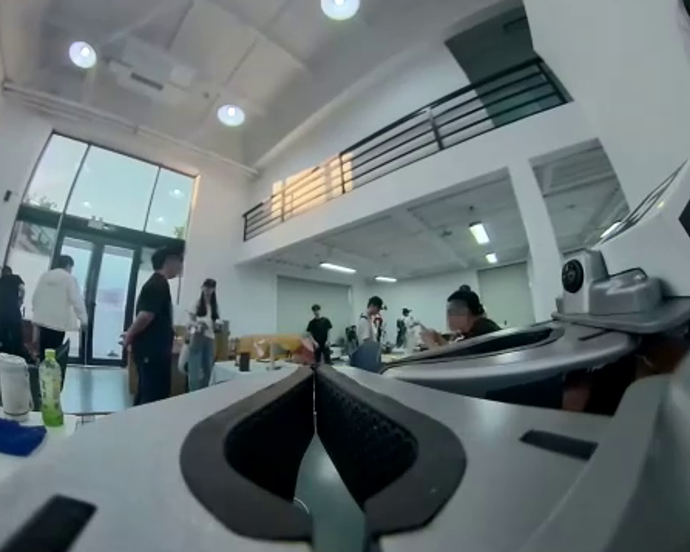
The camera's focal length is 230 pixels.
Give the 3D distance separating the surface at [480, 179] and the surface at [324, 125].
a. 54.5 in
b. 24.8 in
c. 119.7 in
c
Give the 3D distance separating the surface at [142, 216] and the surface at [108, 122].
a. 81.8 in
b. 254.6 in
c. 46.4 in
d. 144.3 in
a
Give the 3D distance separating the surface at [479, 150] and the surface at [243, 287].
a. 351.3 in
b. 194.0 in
b
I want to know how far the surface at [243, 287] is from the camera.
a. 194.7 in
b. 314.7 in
a
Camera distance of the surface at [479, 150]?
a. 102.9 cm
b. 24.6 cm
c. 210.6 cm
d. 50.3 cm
c
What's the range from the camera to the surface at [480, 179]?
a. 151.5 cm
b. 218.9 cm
b
